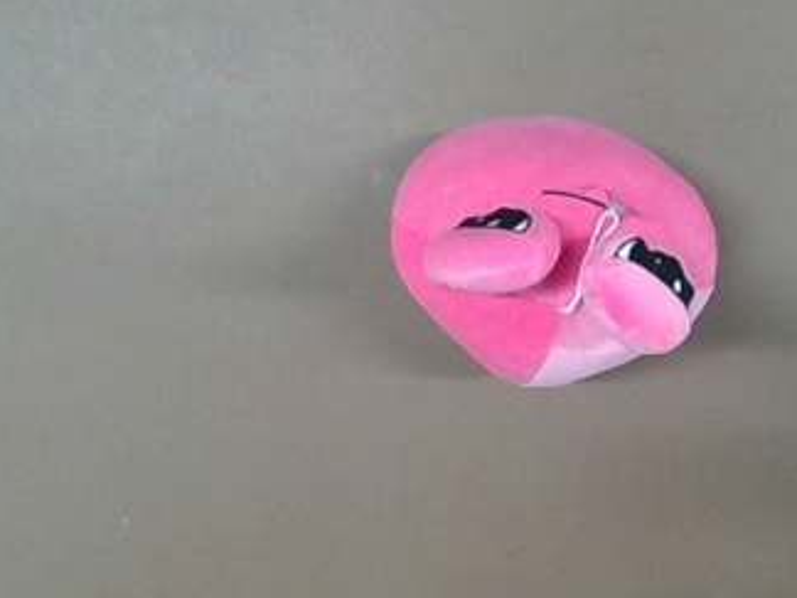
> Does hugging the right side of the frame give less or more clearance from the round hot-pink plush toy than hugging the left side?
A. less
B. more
A
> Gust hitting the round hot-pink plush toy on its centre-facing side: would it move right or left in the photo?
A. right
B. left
A
